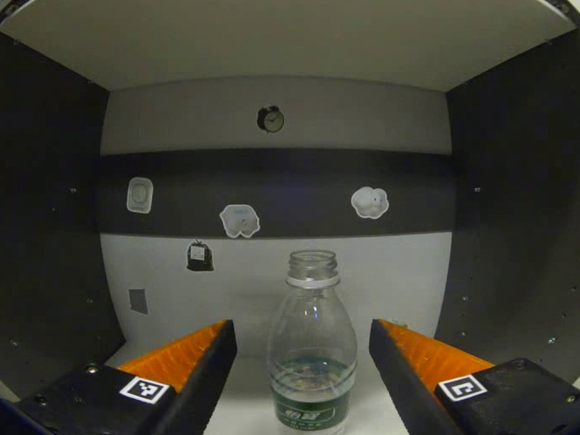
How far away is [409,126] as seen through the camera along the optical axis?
29.5 cm

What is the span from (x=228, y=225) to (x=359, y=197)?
154 millimetres

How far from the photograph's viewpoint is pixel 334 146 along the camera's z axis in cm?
29.8

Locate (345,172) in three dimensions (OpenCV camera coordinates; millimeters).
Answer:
(63, -58, 299)

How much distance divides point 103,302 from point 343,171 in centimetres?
37.2

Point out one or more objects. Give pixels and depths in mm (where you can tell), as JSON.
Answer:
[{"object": "bottle", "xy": [310, 349], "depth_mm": 154}, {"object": "shelf", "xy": [287, 6], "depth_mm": 154}, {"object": "cabinet", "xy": [15, 235]}]

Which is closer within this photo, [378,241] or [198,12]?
[198,12]

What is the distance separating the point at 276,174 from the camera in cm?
29.9

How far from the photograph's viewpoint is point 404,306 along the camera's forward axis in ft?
1.015

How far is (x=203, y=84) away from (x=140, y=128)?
10.3 centimetres

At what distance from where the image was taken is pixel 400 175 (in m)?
0.299

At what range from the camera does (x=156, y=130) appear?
294mm

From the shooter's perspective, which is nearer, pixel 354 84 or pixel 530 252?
pixel 530 252

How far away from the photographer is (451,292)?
11.70 inches

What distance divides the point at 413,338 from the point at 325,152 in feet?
0.783

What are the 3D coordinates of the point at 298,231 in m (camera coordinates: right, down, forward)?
(0.010, 0.017, 0.303)

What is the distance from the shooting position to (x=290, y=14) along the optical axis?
167 millimetres

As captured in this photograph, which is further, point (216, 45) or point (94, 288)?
point (94, 288)
